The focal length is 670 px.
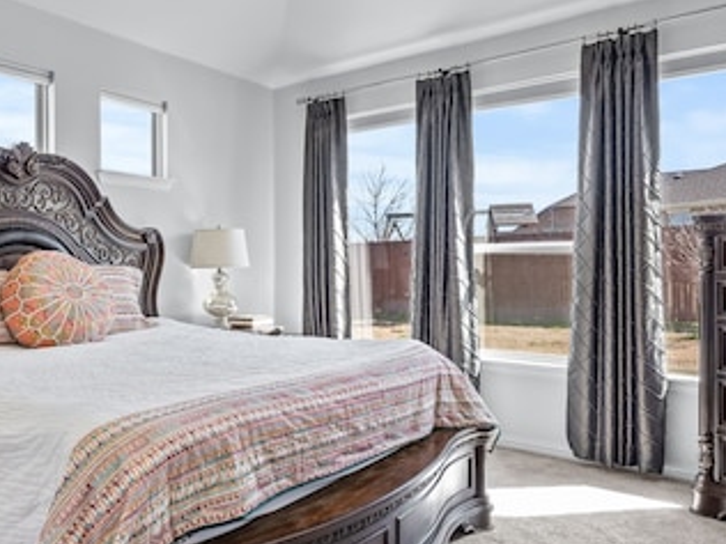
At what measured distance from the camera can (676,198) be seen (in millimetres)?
4259

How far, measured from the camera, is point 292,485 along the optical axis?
1994mm

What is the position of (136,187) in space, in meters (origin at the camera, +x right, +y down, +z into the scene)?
(-1.57, -0.59, 4.41)

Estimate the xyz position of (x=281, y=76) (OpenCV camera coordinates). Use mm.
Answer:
(-700, -1602, 5480)

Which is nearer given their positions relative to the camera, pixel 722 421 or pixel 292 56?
pixel 722 421

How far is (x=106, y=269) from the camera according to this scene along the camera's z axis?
373 centimetres

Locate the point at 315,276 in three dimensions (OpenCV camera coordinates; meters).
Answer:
(-0.41, 0.04, 5.36)

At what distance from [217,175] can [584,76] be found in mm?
2583

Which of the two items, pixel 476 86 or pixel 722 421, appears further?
pixel 476 86

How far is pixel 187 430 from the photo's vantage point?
1.65 m

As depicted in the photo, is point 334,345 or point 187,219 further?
point 187,219

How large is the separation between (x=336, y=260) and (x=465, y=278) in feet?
3.47

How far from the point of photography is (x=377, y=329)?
5.38 meters

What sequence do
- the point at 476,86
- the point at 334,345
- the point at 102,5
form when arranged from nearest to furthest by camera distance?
the point at 334,345 < the point at 102,5 < the point at 476,86

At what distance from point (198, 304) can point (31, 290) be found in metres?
1.95

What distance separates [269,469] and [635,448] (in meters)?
2.91

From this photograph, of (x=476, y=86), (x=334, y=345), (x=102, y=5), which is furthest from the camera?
(x=476, y=86)

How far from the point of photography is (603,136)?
4289 millimetres

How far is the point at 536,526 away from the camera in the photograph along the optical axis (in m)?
3.25

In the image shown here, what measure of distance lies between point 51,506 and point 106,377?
755mm

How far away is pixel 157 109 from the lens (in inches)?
182

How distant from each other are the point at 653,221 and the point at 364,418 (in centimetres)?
254

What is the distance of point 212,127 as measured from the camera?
5.07 metres
